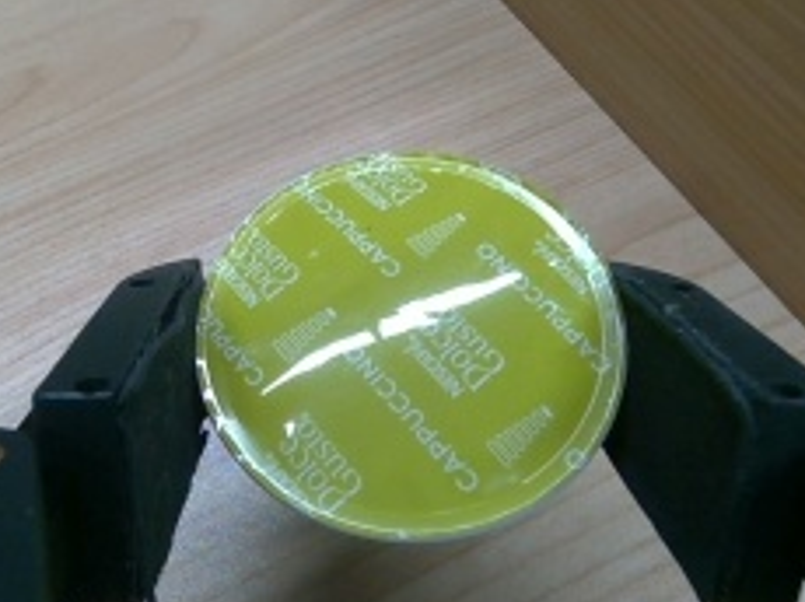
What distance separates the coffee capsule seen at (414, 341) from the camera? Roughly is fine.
8 centimeters
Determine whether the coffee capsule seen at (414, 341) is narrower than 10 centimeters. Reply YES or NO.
YES
